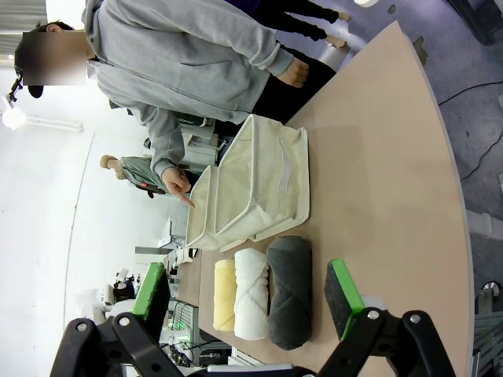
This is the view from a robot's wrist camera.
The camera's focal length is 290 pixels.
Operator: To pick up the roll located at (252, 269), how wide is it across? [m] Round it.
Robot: About 0.07 m, judging by the image.
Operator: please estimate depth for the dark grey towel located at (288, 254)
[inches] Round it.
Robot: It's about 20 in away.
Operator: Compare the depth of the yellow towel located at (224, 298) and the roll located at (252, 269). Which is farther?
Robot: The yellow towel.
